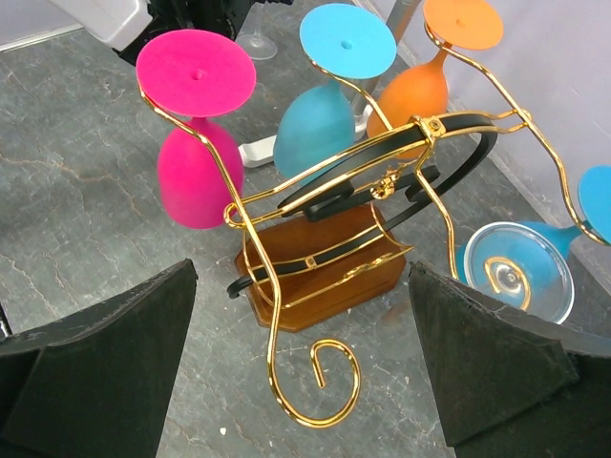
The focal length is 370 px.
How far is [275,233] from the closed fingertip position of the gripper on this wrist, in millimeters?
348

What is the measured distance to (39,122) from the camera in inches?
20.68

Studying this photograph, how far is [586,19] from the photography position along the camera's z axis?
0.422 metres

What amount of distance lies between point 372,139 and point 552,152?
0.550ft

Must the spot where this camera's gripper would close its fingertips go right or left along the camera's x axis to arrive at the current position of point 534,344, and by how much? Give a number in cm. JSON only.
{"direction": "right", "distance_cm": 4.5}

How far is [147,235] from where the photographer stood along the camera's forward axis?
0.484 meters

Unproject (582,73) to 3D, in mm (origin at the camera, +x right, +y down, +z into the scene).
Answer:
(336, -190, 447)

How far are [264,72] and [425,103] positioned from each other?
317 mm

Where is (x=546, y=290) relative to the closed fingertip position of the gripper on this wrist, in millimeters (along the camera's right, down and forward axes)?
(150, 20, 78)

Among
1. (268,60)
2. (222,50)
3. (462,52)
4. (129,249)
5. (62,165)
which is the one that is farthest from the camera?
(268,60)

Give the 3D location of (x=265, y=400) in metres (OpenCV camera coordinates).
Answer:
(-0.046, 0.196, 0.428)

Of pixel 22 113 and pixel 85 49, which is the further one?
pixel 85 49

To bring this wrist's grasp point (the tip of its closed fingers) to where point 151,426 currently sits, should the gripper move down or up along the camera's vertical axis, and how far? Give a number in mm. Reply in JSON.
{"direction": "down", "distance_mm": 40}

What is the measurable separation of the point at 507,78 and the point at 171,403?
0.611m

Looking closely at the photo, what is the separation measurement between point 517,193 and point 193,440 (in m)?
0.575

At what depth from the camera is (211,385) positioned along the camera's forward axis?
0.426 meters

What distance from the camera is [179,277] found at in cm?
13.0

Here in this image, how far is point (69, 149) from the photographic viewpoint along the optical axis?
1.692ft

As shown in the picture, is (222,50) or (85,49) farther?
(85,49)

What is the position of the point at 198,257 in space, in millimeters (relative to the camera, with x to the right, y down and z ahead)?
(-139, 35, 482)

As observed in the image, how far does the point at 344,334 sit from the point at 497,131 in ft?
0.965

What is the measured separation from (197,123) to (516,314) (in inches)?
10.23

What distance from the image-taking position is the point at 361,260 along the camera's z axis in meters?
0.496

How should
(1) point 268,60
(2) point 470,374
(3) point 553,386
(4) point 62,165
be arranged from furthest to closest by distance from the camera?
(1) point 268,60, (4) point 62,165, (2) point 470,374, (3) point 553,386

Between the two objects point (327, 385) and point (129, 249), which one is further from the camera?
point (129, 249)

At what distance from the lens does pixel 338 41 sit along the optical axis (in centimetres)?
28.1

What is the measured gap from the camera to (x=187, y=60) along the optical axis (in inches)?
9.60
